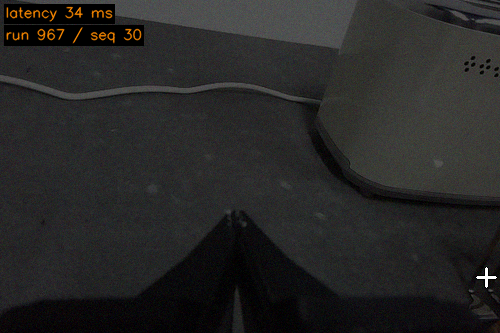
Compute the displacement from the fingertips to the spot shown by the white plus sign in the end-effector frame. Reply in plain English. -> My fingers reach the spot shown by the white plus sign once I move 203 millimeters right, 136 millimeters down and 139 millimeters forward.
